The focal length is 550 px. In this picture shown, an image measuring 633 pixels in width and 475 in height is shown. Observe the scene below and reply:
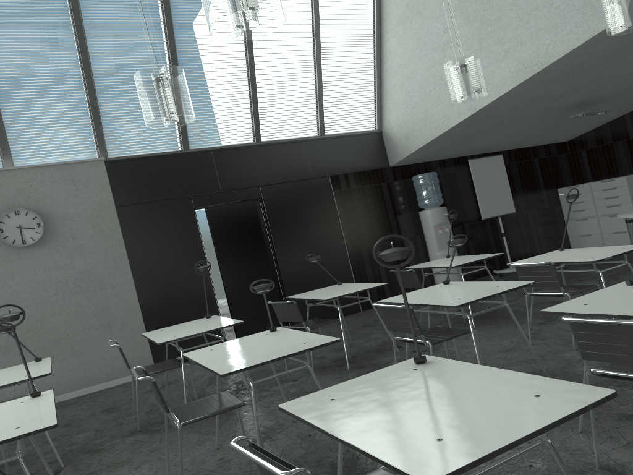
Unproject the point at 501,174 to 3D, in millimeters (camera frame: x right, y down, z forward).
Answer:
(2931, -997, 8708)

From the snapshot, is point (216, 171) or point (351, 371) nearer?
point (351, 371)

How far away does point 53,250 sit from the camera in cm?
592

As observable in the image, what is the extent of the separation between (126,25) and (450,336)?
5092 millimetres

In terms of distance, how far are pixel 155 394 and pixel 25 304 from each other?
356 centimetres

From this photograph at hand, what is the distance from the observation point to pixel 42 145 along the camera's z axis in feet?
20.1

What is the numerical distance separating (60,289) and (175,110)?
3070 mm

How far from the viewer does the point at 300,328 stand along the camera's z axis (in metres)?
5.03

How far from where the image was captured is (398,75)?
7707 mm

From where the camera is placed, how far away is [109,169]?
21.2ft

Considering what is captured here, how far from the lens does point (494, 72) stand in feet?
20.5

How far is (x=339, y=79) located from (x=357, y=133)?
82 cm

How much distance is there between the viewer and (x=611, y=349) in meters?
2.27

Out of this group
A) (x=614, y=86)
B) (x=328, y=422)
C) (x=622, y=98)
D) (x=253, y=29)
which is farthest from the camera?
(x=622, y=98)

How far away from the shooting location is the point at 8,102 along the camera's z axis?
587cm

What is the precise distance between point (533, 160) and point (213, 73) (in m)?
5.86

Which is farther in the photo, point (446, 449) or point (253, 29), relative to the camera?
point (253, 29)

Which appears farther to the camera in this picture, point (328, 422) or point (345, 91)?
point (345, 91)

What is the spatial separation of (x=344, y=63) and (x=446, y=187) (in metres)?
2.55

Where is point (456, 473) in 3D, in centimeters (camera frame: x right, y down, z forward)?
(33, 56, 130)

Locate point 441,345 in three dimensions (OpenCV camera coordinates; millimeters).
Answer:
(1155, 1000, 5084)

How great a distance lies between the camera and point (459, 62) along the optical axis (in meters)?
5.24

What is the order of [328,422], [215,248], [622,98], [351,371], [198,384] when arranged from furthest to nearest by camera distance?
[622,98] → [215,248] → [198,384] → [351,371] → [328,422]
